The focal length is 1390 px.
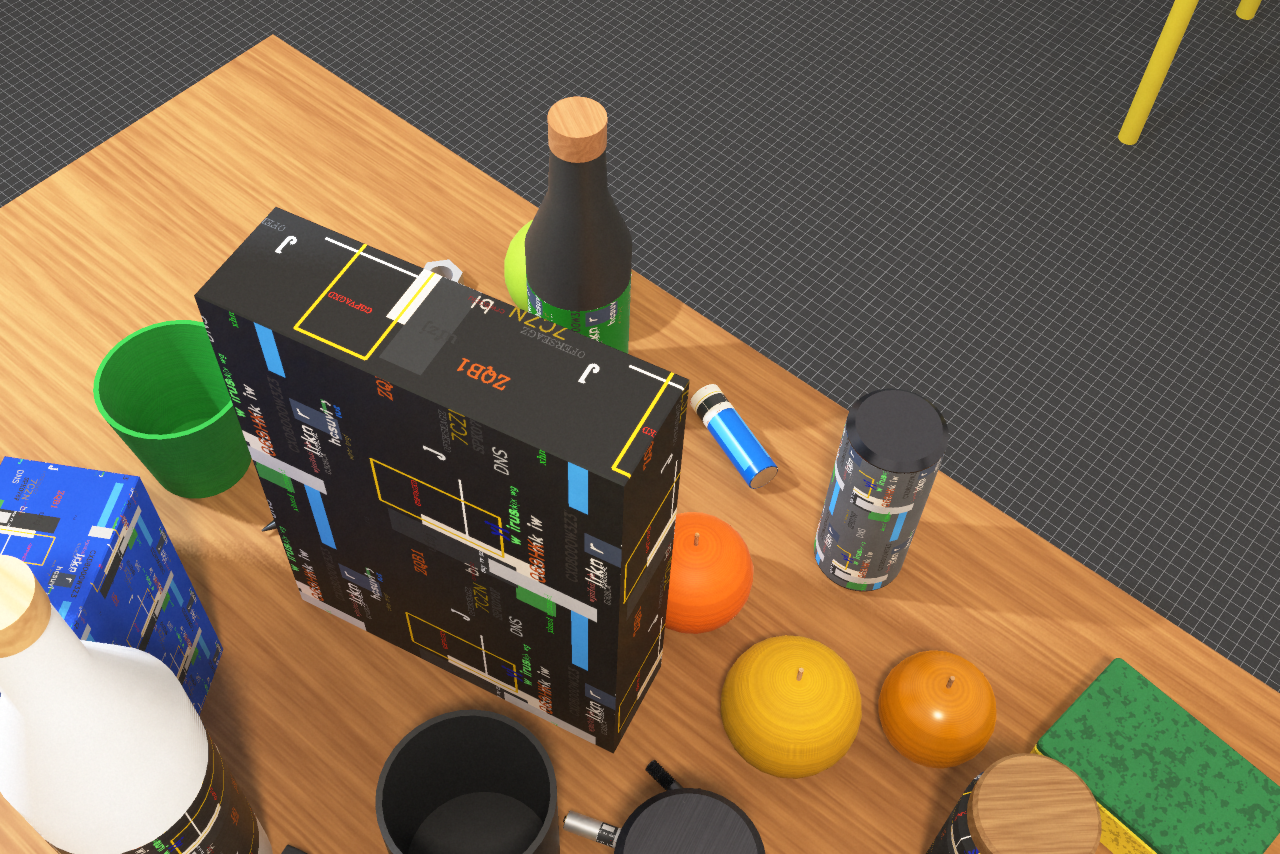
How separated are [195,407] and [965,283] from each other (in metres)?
1.241

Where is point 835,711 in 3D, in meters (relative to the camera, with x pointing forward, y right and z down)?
(0.698, 0.098, 0.143)

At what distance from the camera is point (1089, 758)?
712 millimetres

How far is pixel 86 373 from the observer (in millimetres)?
881

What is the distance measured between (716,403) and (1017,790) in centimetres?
32.3

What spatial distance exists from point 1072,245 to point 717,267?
1.614ft

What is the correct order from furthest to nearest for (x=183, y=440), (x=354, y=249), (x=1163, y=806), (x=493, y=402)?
(x=183, y=440) → (x=1163, y=806) → (x=354, y=249) → (x=493, y=402)

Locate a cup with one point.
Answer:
(172, 399)

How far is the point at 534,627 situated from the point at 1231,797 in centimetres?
36.4

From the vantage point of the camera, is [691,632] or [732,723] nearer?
[732,723]

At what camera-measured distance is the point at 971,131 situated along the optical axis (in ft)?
6.640

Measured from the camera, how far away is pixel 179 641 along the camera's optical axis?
706mm

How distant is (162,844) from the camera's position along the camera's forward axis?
0.570 m

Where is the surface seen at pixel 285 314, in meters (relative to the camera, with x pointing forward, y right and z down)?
(0.569, -0.146, -0.046)

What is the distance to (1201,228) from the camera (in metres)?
1.926

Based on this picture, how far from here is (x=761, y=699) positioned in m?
0.700

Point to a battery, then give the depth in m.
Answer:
(733, 436), 0.844 m

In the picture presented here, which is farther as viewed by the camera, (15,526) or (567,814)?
(567,814)

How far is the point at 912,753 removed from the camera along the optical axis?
72.0cm
